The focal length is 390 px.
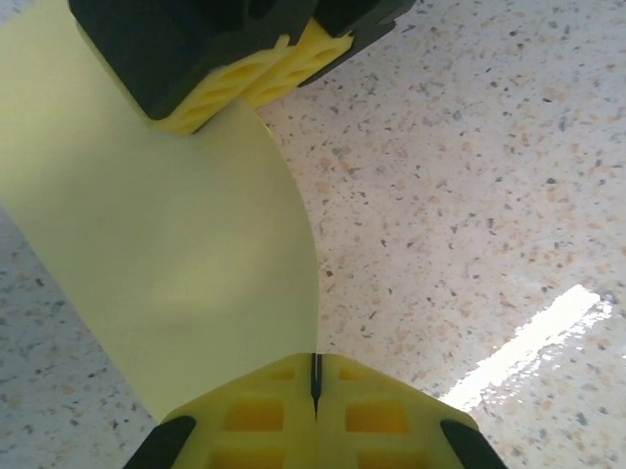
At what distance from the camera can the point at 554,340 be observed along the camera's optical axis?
0.427 feet

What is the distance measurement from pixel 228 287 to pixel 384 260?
0.184 feet

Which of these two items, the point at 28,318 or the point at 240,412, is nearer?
the point at 240,412

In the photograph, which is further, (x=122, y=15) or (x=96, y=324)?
(x=96, y=324)

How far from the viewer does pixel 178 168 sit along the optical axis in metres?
0.141

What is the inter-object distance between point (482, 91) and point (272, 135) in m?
0.079

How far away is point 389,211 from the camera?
13.9cm

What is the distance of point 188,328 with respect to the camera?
137mm

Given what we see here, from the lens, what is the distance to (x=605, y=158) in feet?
0.444

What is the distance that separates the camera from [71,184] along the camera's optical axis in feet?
0.478

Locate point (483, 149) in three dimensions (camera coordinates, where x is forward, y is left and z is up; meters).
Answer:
(0.139, -0.061, 0.031)

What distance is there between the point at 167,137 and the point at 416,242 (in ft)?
0.323

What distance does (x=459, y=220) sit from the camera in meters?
0.137

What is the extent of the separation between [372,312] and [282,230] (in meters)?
0.043

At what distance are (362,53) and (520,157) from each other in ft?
0.227

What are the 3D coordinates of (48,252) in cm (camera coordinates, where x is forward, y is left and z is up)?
(14.5, 10.0, -0.7)

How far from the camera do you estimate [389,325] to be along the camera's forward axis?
0.135m

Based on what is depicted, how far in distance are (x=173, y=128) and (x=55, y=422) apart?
0.380 feet

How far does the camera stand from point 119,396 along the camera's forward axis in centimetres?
13.9

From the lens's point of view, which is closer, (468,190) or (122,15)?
(122,15)

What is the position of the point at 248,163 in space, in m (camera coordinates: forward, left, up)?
(0.140, 0.023, 0.026)
